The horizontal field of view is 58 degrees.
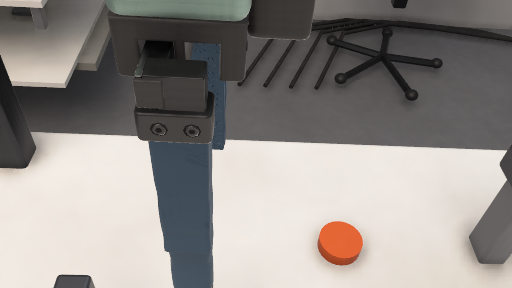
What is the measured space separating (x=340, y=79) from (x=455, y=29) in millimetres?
942

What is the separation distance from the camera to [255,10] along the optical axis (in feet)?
0.490

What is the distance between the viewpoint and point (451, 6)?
2.591 metres

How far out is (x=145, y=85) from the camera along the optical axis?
0.402 ft

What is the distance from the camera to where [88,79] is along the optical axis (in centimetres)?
212.5

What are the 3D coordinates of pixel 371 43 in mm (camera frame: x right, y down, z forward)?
(627, -545, 2495)

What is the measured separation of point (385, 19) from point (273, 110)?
106.1 centimetres

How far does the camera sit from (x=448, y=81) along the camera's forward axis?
7.498ft

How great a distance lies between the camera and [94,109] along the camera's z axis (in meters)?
1.980

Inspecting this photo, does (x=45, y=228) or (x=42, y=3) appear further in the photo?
(x=42, y=3)

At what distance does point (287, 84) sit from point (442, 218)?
1513 mm

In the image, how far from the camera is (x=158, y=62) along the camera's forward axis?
126mm

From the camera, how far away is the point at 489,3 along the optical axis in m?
2.579

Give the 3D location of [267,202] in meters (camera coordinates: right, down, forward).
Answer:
(0.019, 0.094, 0.740)

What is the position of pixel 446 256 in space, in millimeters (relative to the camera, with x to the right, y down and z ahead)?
(285, 168, 688)

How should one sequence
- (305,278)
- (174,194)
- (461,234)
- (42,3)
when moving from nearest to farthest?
(174,194)
(305,278)
(461,234)
(42,3)

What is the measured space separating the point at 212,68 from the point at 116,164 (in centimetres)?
59.1

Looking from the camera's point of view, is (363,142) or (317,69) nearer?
(363,142)

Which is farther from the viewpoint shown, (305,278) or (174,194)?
(305,278)

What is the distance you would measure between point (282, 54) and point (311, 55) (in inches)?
5.94

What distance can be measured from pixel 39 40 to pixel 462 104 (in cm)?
182.5

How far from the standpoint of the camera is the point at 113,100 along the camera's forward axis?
2030mm

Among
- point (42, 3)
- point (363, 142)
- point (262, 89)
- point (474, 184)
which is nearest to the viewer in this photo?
point (474, 184)
